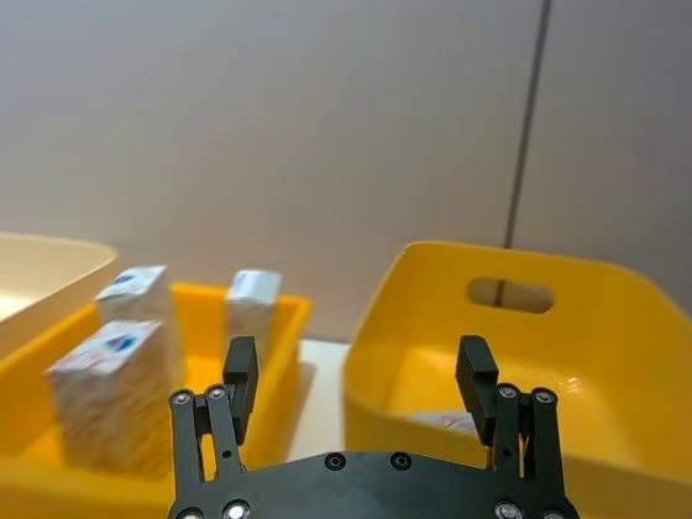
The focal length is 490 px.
How far would I have to move to get from the surface at [675, 47] to the surface at [230, 8] in a straight line?
Approx. 37.6 cm
How much larger is the depth of the surface at [528, 241] than that of the surface at [445, 506]?
Approx. 35.1 cm
In this picture, how far from the camera is the surface at [199, 431]?
Approx. 13.9 cm
Find the depth of the surface at [230, 8].
Approx. 42.8 cm
distance from camera to the surface at [538, 14]?
Approx. 40.2 cm
Distance of the surface at [131, 40] relative to the surface at [538, 14]?
Approx. 36.4 cm
